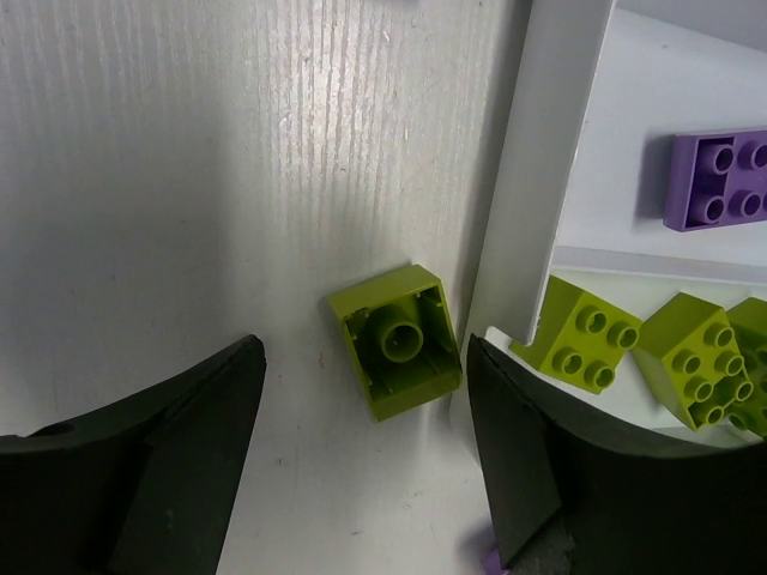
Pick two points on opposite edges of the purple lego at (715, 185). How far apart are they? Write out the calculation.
Physical size ≈ 3.1 cm
Edge pixels: (715, 134), (715, 227)
Apparent size = 227 - 134 = 93 px
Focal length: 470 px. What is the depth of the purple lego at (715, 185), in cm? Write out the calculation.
Distance from the camera = focal length · physical size / apparent size = 470 · 3.1 / 93 = 15.7 cm
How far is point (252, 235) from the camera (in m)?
0.139
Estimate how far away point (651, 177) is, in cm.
16.9
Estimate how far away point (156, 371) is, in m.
0.144
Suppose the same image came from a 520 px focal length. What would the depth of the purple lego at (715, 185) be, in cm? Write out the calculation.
Distance from the camera = focal length · physical size / apparent size = 520 · 3.1 / 93 = 17.3 cm
